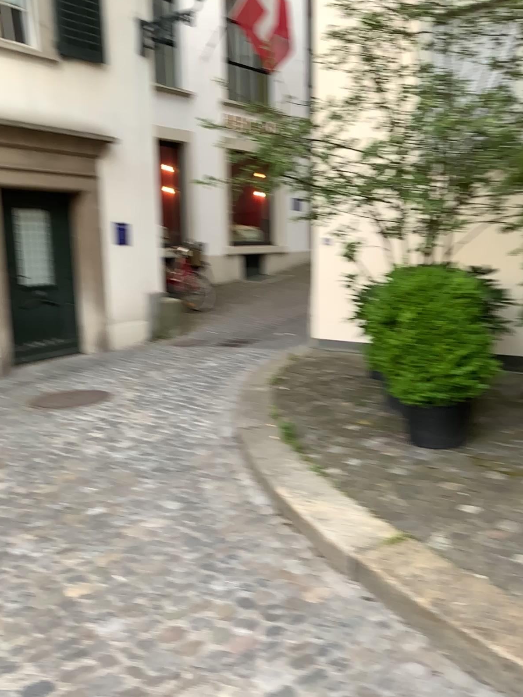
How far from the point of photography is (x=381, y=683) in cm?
229

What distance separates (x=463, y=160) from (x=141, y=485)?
2530mm

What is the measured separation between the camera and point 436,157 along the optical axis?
370 centimetres

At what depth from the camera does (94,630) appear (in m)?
2.57

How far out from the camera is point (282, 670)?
2.35m

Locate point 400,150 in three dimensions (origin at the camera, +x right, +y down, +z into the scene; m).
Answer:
(0.73, -1.03, 3.73)

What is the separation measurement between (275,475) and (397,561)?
1.22m

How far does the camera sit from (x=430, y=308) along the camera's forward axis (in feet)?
13.1

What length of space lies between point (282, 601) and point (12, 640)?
3.39 feet

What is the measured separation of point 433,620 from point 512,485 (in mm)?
1258

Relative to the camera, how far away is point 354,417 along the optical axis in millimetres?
4875

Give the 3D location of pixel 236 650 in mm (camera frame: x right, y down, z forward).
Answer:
(-88, 1070, 2457)

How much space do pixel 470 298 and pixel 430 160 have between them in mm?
865

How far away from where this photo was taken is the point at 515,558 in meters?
2.83

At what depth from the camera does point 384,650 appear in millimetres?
2479

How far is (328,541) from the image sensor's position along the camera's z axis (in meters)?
3.22

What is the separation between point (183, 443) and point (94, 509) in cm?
120

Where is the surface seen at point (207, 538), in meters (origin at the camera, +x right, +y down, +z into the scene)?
(-0.26, 0.92, 3.37)
